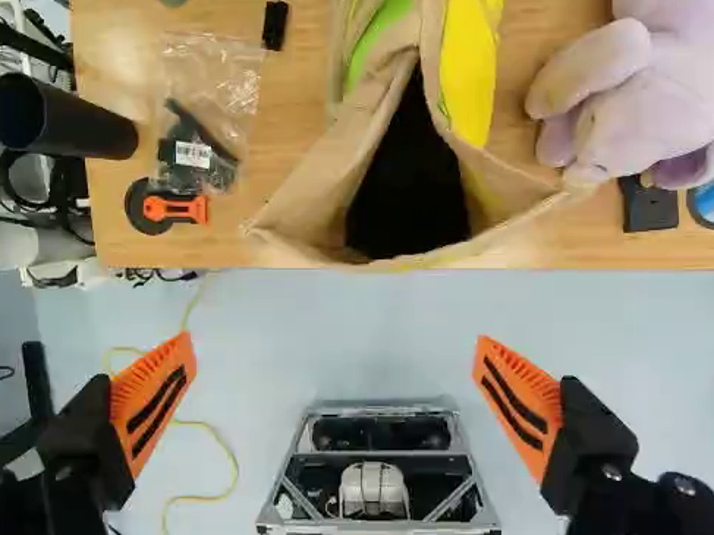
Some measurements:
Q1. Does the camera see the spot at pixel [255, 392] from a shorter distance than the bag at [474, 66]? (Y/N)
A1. N

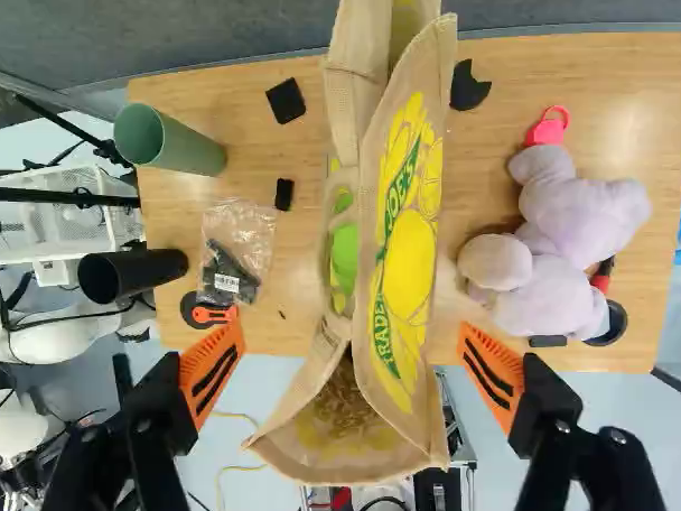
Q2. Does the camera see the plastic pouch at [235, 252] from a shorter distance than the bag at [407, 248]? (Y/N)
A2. N

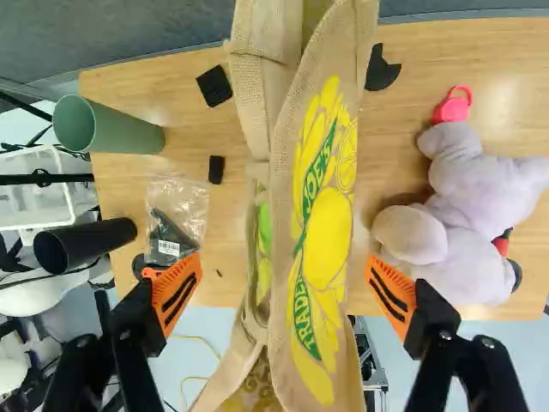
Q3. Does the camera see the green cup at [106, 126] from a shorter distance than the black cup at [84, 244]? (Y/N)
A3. Y

